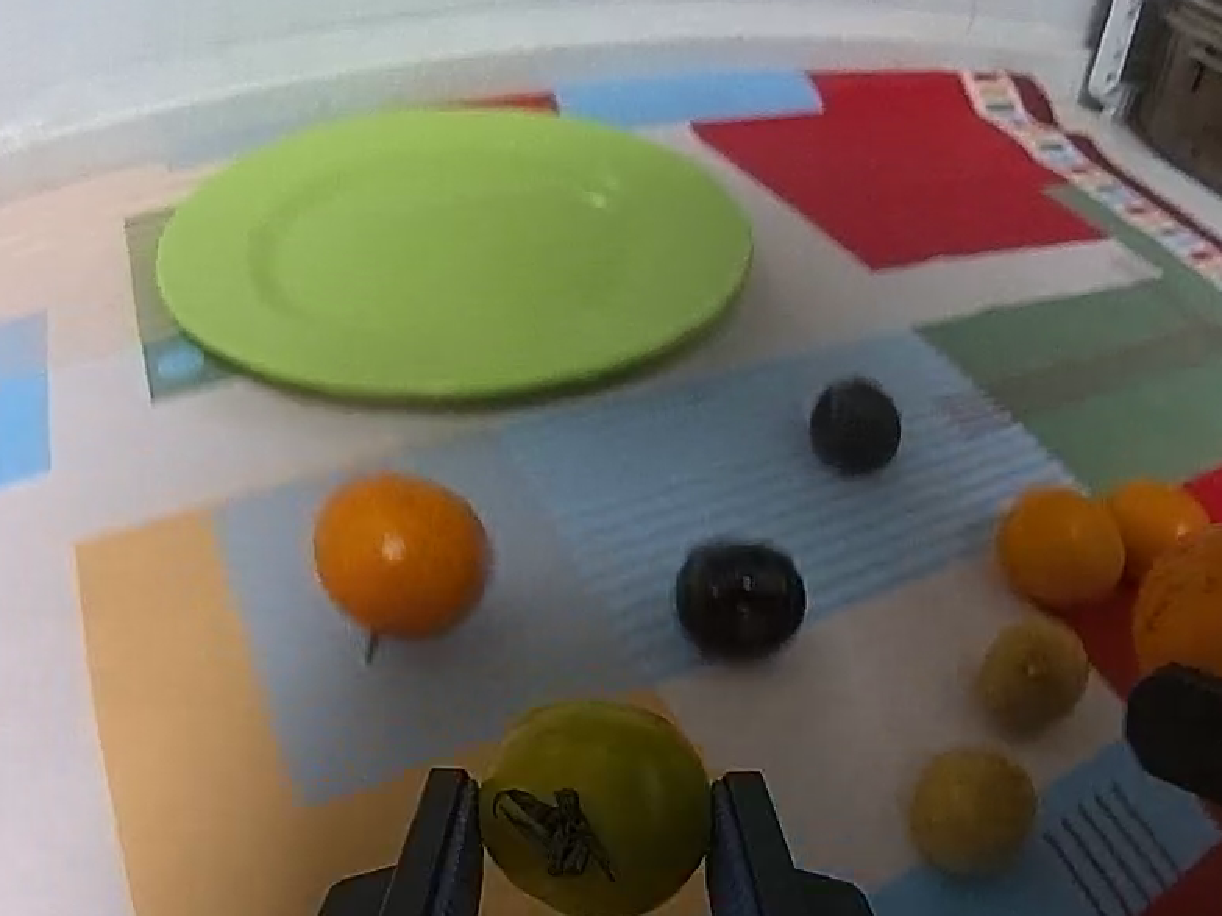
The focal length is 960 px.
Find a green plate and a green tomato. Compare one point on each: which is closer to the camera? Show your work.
Green plate: pixel (409, 253), depth ≈ 34.1 cm
Green tomato: pixel (590, 795), depth ≈ 10.7 cm
Comparison: 10.7 < 34.1
Closer: green tomato
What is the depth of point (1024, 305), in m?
0.361
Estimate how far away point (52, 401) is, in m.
0.279
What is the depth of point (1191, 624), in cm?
13.8
